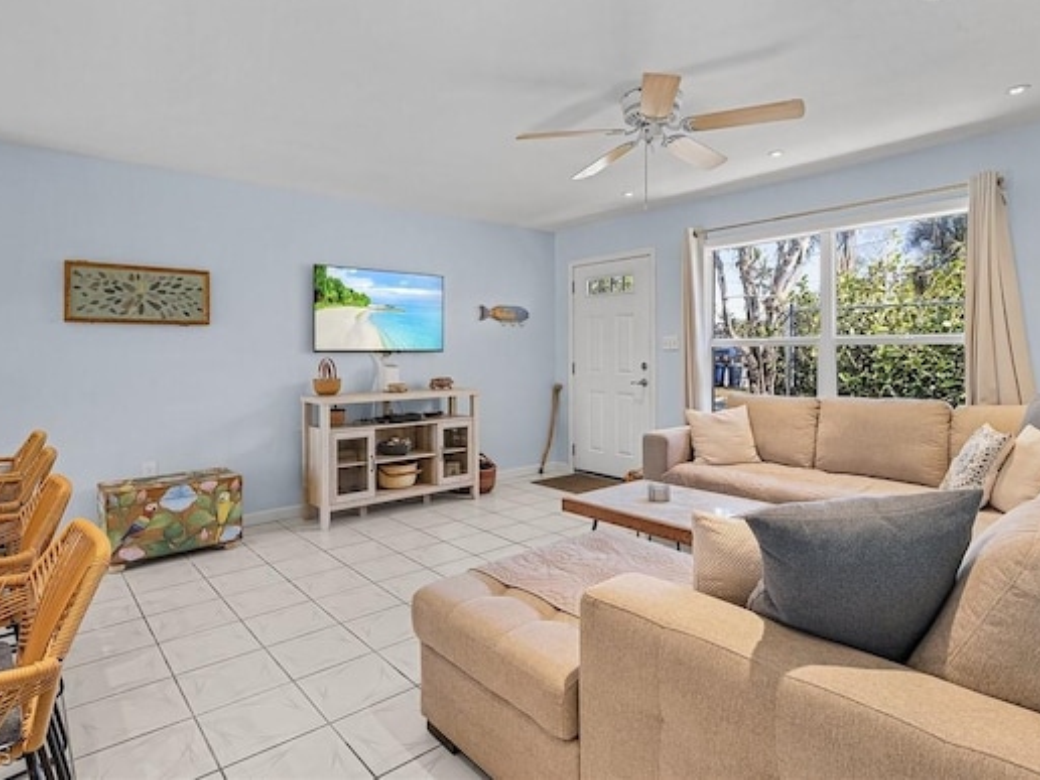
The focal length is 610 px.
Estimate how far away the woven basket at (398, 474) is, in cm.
456.2
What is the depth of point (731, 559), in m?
1.349
